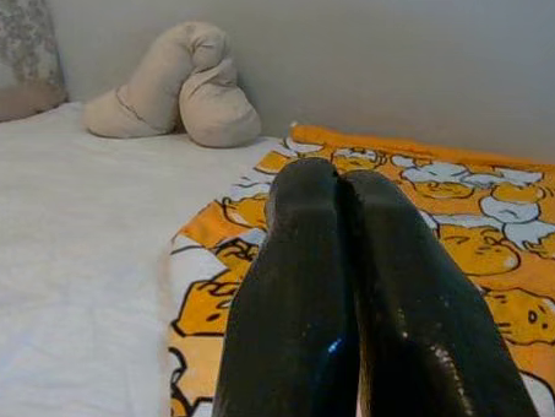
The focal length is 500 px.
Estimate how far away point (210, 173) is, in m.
1.017
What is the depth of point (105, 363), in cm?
50.0
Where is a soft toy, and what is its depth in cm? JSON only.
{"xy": [184, 80], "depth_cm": 122.8}
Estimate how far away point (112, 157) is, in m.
1.088
